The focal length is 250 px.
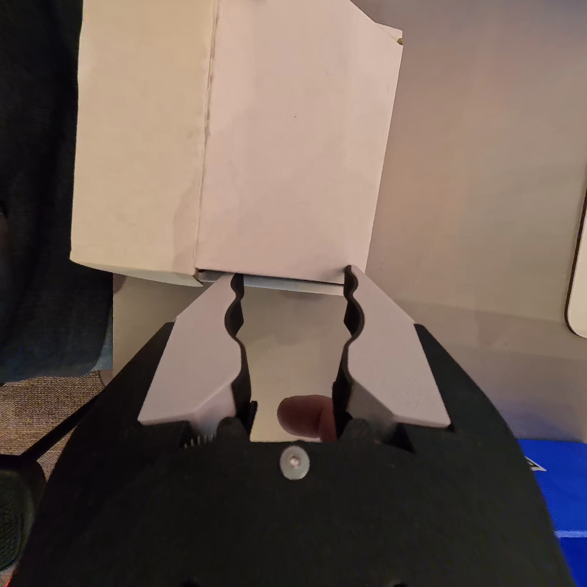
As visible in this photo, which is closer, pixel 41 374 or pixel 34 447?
pixel 41 374

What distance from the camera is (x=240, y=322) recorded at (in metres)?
0.110

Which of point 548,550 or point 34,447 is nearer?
point 548,550

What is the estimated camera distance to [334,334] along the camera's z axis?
220mm

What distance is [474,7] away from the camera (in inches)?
7.76

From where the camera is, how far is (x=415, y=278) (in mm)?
222

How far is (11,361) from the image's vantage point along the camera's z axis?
204 millimetres

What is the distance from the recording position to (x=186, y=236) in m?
0.104

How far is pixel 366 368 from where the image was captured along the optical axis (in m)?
0.074

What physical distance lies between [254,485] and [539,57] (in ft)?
1.174

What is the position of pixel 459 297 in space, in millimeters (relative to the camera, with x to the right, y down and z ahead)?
(154, 3, 229)

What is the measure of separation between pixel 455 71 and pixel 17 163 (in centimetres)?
32.6

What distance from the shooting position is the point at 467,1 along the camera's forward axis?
0.642 ft

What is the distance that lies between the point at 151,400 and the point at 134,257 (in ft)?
0.210

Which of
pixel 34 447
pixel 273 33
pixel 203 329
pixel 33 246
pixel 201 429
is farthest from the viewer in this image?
pixel 34 447

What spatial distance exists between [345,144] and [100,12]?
114mm

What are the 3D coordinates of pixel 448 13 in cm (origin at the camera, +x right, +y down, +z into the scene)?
(12.3, -22.2, 19.5)
